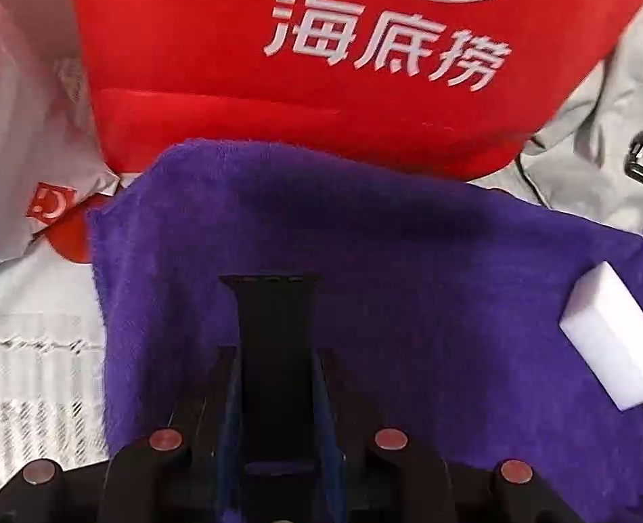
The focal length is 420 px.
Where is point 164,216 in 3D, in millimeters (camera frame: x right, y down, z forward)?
(-56, -16, 140)

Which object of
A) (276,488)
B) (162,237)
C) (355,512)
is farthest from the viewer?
(162,237)

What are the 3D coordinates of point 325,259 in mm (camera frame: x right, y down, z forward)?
(2, -1, 184)

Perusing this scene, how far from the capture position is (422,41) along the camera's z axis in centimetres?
13.5

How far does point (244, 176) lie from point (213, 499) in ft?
0.396

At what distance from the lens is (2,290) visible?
0.450ft

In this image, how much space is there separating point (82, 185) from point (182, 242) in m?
0.065

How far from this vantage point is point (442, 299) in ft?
0.649

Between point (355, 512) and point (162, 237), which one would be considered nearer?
point (355, 512)

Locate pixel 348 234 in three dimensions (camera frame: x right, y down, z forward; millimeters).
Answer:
(12, -12, 186)

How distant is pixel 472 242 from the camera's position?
0.679 feet

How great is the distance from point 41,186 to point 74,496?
0.461 feet

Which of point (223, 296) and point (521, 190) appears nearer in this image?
point (223, 296)

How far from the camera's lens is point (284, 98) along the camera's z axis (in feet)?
0.505

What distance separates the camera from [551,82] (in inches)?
6.35

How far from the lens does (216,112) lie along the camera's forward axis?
15.4 cm

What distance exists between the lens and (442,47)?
0.138 metres

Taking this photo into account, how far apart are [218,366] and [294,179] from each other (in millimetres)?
87

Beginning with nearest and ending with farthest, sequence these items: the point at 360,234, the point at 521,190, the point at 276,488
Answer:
1. the point at 276,488
2. the point at 360,234
3. the point at 521,190

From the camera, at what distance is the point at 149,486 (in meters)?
0.061

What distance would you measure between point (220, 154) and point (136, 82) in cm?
4.4

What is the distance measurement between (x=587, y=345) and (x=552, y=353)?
0.025m

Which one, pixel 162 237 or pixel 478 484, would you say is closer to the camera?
pixel 478 484
